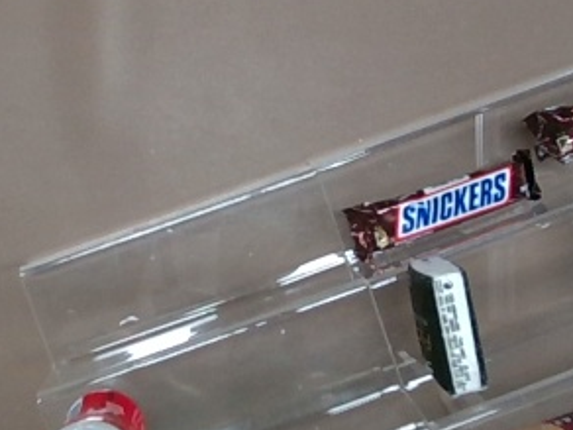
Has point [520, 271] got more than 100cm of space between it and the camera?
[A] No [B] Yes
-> [A] No
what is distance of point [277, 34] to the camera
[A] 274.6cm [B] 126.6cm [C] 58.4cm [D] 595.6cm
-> [C] 58.4cm
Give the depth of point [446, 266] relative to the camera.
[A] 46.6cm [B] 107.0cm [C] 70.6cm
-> [A] 46.6cm
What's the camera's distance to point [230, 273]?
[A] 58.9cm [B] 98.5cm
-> [A] 58.9cm
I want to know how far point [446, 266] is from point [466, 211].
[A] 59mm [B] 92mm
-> [A] 59mm
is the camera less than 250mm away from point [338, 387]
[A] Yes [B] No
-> [B] No
